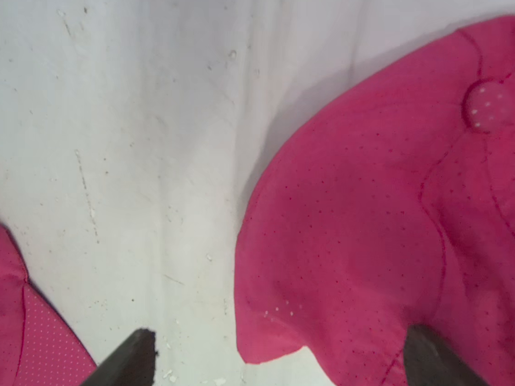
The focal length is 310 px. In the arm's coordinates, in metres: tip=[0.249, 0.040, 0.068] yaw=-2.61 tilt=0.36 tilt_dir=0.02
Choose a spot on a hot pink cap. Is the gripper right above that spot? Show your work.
Hot pink cap: pixel (495, 200)
Going straight down, the gripper lands at: (296, 297)
Error right in the image ≈ 0.064 m
Error up in the image ≈ 0.036 m
Image right, in the arm's axes = (cos(yaw), sin(yaw)) = (cos(-2.61), sin(-2.61)) = (-0.862, -0.507)
Image up, in the arm's axes = (-sin(yaw), cos(yaw)) = (0.507, -0.862)
Move = error right × image right + error up × image up = 0.064 × (-0.862, -0.507) + 0.036 × (0.507, -0.862) = (-0.037, -0.063) m
Goal = tip + move = (0.249, 0.040) + (-0.037, -0.063) = (0.212, -0.023) m
Length of the move = √((-0.037)² + (-0.063)²) = 0.073 m
Lined up (within 0.02 m)? 0.073 ≥ 0.02, so no
